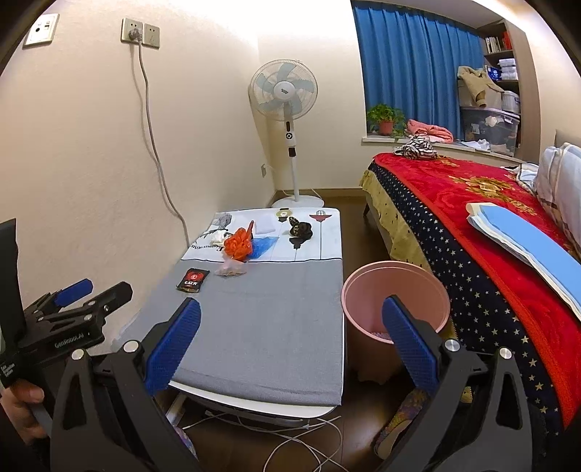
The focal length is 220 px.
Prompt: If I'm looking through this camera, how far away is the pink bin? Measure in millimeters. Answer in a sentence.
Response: Its depth is about 546mm.

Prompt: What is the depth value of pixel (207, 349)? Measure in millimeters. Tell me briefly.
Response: 355mm.

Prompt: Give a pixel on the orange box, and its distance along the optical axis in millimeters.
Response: I don't see the orange box anywhere in the frame.

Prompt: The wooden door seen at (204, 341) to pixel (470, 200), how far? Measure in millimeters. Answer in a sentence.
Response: There isn't a wooden door in this view.

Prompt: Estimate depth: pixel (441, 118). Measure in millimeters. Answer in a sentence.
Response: I'd estimate 1811mm.

